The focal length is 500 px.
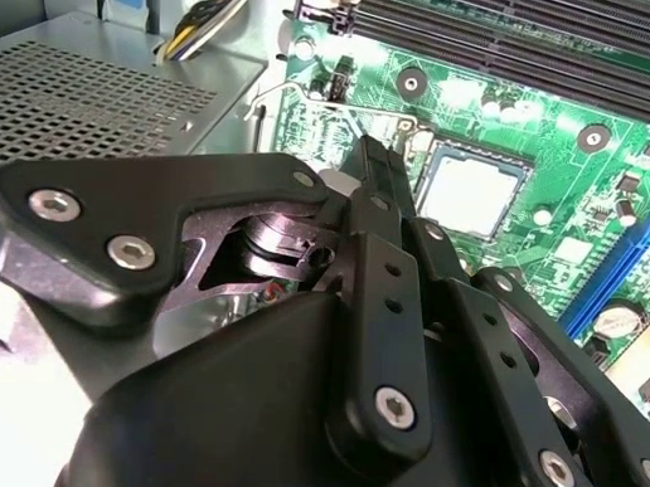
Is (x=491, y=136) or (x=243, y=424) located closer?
(x=243, y=424)

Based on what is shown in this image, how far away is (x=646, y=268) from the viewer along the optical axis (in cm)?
22.5

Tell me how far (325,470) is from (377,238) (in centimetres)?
5.5

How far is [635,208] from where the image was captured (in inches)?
8.22

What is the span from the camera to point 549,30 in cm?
17.5

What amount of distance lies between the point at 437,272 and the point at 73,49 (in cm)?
15.7

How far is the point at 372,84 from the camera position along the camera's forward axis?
20.0cm

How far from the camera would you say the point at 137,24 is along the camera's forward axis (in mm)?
211

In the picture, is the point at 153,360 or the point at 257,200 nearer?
the point at 153,360

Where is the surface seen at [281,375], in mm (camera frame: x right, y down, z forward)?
(-6, 20, 74)

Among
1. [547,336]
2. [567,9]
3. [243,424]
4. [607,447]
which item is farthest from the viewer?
[567,9]

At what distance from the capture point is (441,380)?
0.298ft

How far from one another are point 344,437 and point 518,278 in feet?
0.65

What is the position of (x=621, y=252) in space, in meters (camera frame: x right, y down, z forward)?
(0.129, 0.004, 0.214)

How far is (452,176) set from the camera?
210 mm

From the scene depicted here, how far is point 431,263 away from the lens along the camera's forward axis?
4.81 inches

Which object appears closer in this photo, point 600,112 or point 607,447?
point 607,447

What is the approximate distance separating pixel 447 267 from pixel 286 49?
0.418 feet

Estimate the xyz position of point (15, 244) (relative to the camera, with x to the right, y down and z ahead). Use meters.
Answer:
(-0.042, 0.000, 0.068)

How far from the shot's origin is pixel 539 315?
0.404 feet

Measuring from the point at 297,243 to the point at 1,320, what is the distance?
64 mm

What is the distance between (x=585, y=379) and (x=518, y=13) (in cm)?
12.6

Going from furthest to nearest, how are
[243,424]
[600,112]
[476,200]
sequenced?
[476,200] → [600,112] → [243,424]
